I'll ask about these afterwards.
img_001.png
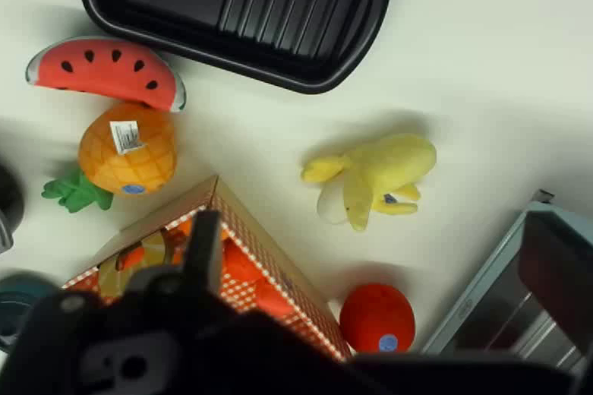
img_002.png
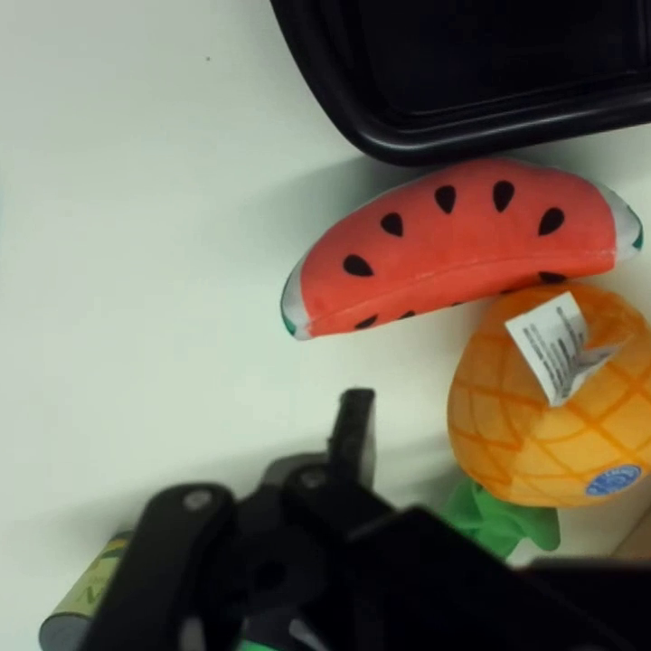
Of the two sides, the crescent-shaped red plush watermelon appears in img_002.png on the right.
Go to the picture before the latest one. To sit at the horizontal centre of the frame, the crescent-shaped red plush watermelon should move right.
